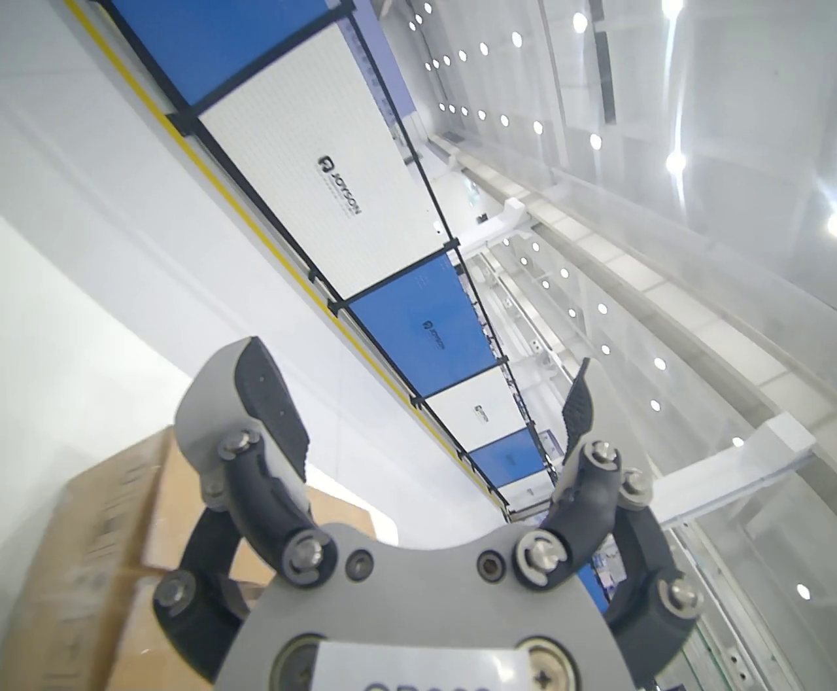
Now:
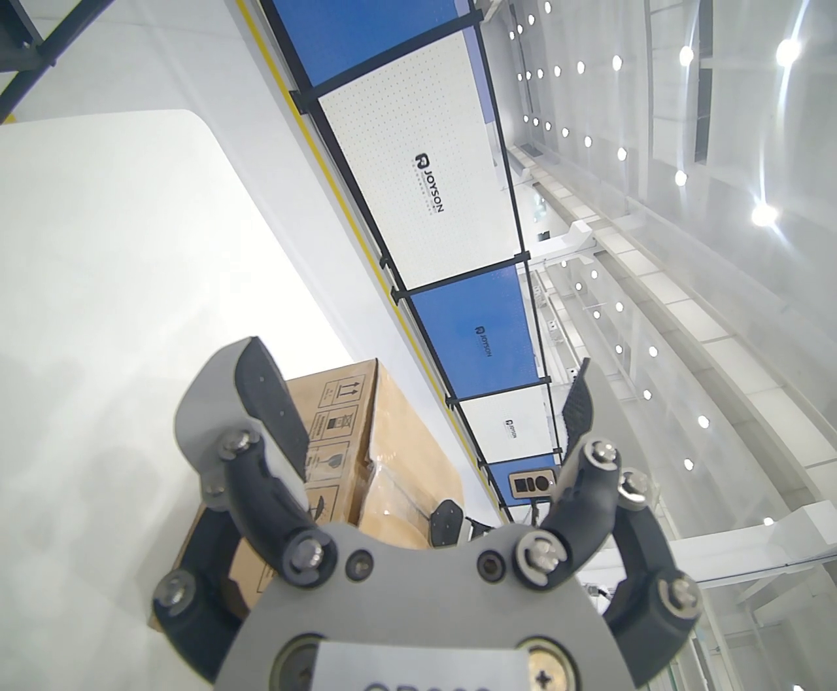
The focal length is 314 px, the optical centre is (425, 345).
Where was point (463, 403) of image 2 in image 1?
[429, 400]
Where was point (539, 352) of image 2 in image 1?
[490, 334]
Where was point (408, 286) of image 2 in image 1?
[344, 296]
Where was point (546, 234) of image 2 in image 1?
[484, 216]
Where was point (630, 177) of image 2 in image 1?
[549, 149]
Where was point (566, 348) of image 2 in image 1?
[525, 322]
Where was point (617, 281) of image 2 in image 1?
[557, 249]
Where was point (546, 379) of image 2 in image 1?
[504, 359]
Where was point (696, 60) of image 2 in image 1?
[590, 25]
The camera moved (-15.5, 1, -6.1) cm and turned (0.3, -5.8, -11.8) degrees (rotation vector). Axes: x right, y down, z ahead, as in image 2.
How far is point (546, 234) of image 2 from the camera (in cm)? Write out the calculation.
Match in image 1: (484, 216)
Lens distortion: small
Without the rotation = (484, 216) rotated by (-0.3, 5.8, 11.8) degrees = (543, 233)
Shift in x = 543 - 546 = -3 px, too small to triangulate
Depth: about 754.1 cm
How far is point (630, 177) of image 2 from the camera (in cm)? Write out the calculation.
Match in image 1: (549, 149)
Lens distortion: small
Without the rotation = (549, 149) rotated by (-0.3, 5.8, 11.8) degrees = (627, 175)
Shift in x = 627 - 630 = -3 px, too small to triangulate
Depth: about 608.1 cm
